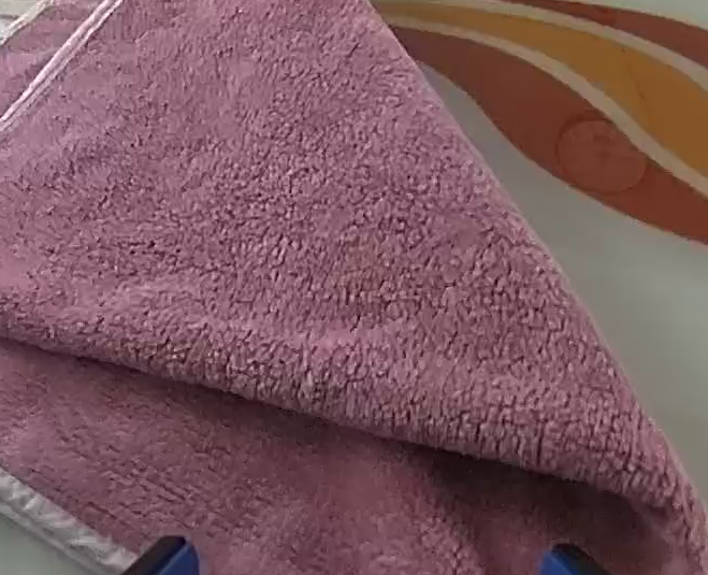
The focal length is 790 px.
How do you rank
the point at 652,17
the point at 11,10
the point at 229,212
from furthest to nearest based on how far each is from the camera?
the point at 11,10
the point at 652,17
the point at 229,212

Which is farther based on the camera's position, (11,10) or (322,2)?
(11,10)

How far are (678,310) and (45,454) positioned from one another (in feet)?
0.637

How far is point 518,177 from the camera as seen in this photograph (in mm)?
281

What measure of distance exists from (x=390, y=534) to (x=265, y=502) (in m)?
0.033

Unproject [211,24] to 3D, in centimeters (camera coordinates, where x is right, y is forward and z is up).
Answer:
(-5.8, 31.4, 10.9)

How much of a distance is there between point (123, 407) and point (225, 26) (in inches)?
6.71

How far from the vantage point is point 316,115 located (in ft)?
0.870

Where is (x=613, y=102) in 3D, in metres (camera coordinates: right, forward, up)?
(0.104, 0.306, 0.076)

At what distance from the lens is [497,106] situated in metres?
0.306

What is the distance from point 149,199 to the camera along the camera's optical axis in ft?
0.831

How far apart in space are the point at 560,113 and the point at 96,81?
18.3 cm

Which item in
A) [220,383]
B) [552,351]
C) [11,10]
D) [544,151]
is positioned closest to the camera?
[552,351]

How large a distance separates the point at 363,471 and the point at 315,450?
16mm

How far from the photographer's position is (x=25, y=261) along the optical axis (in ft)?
0.788

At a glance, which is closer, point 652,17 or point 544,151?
point 544,151

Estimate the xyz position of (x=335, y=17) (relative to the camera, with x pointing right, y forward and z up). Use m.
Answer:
(-0.007, 0.299, 0.105)

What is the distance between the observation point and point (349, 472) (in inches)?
7.24

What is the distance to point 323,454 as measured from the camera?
0.624 feet

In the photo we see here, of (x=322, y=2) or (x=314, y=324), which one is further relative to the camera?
(x=322, y=2)

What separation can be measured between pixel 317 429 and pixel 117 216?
0.105 m

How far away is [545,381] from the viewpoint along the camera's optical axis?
0.162 meters

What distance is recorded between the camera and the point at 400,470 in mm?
175
